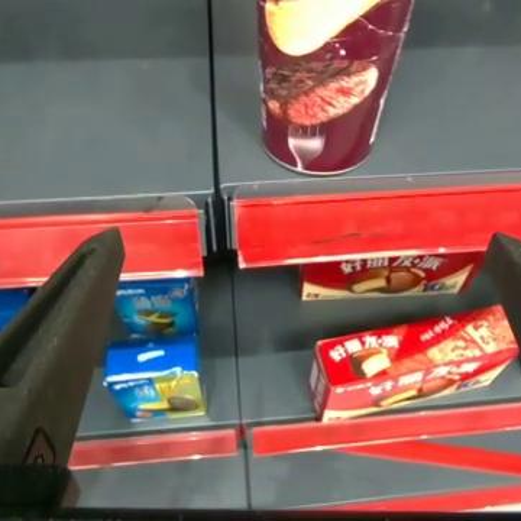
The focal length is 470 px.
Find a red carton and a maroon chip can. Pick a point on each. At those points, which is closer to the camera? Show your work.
Red carton: pixel (403, 363), depth ≈ 50.2 cm
Maroon chip can: pixel (332, 41), depth ≈ 20.0 cm
Comparison: 20.0 < 50.2
Closer: maroon chip can
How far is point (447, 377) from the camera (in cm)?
54.0
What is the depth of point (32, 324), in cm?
8.9
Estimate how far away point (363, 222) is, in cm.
26.0
